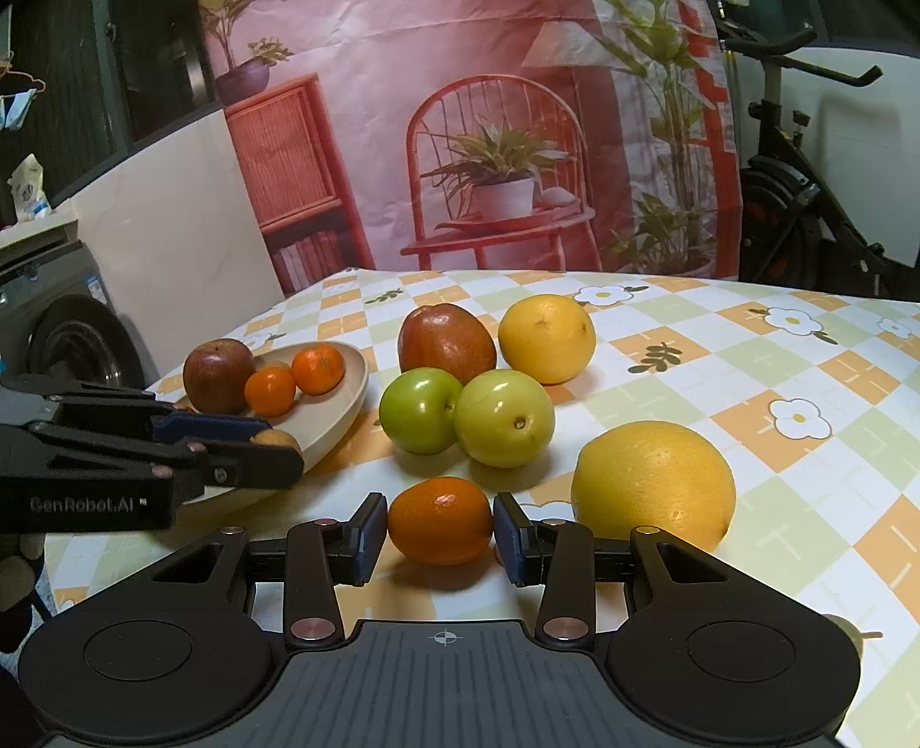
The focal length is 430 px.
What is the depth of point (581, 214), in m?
0.900
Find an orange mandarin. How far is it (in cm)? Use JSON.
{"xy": [440, 519], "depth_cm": 14.0}
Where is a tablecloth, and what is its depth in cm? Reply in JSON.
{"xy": [805, 369], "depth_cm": 20.9}
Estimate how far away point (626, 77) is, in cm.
72.6
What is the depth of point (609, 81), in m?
0.732
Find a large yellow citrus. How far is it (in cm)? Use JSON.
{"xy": [654, 485], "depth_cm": 11.8}
